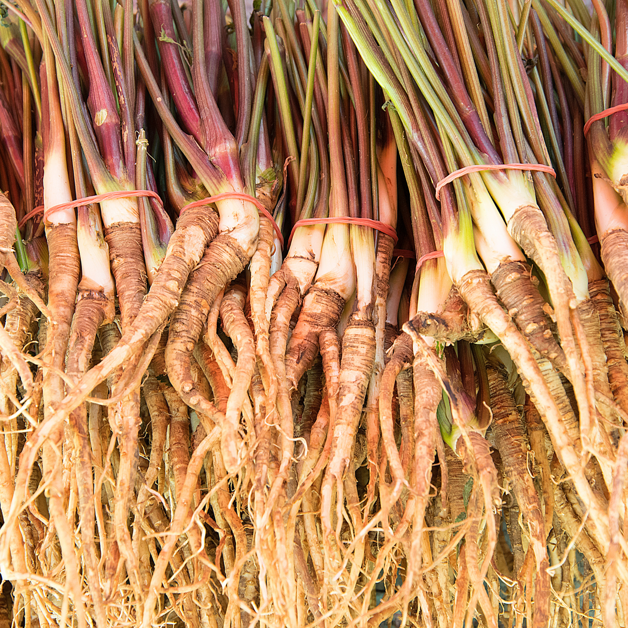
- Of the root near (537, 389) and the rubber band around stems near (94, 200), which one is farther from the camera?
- the rubber band around stems
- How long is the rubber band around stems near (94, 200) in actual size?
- 0.080 m
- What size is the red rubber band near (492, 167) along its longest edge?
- 0.064 m
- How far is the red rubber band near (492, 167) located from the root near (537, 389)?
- 0.125 m
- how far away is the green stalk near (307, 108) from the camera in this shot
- 0.465 m
